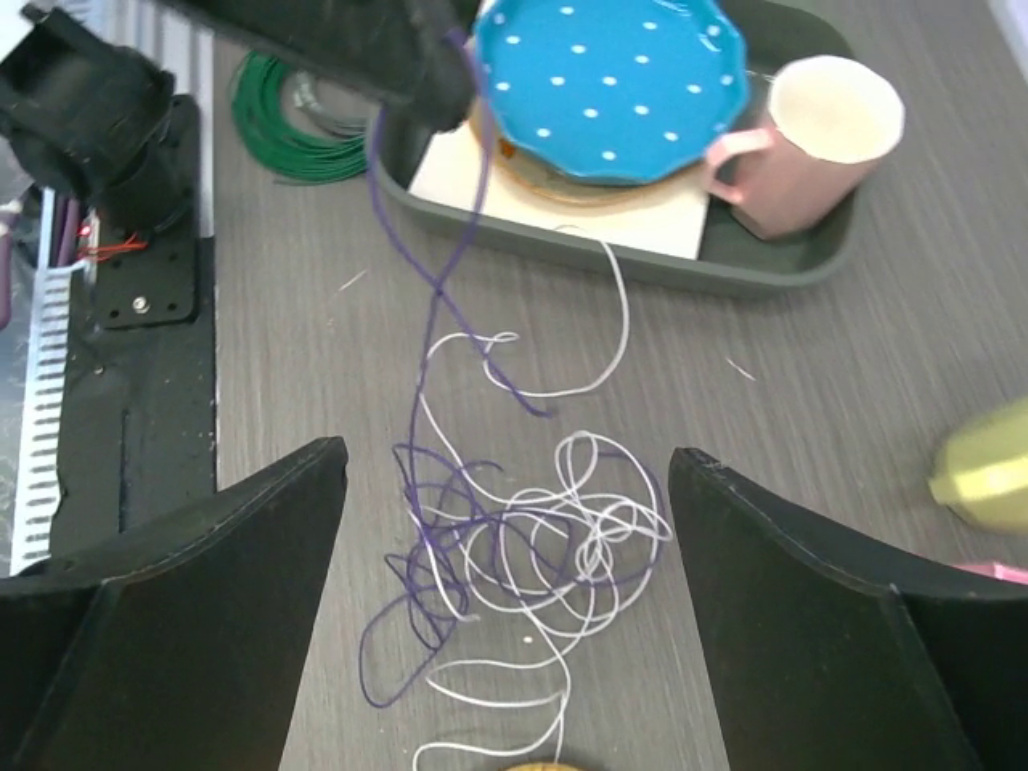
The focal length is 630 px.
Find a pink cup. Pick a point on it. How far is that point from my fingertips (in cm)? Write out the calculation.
Where the fingertips would meet: at (504, 460), depth ≈ 14.9 cm
Pink cup: at (832, 116), depth ≈ 40.4 cm
Ahead = object depth - fingertip depth = 40.4 - 14.9 = 25.5 cm
Right of the fingertips ≈ 20.8 cm
Down from the fingertips ≈ -19.2 cm
Distance = √(ahead² + right² + down²) = √(25.5² + 20.8² + (-19.2)²) = 38.1 cm
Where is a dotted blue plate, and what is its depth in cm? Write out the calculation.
Position in the image: (615, 89)
Edge pixels: (489, 92), (747, 92)
Apparent size = 747 - 489 = 258 px
Actual size ≈ 18.1 cm
Distance = focal length × actual size / apparent size = 630 × 18.1 / 258 = 44.2 cm
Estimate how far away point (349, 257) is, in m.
0.471
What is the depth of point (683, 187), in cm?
45.4
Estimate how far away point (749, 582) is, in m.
0.100
